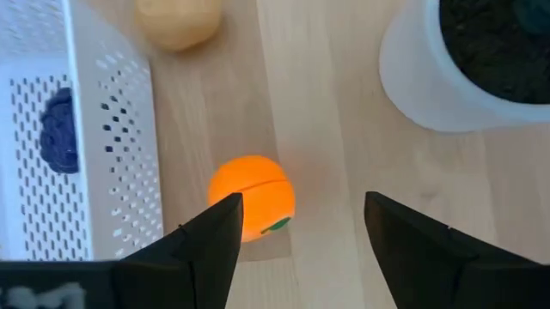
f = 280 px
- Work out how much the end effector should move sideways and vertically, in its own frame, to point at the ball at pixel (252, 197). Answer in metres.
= left by 0.024; down by 0.022
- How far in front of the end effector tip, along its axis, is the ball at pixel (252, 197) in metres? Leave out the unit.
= 0.042
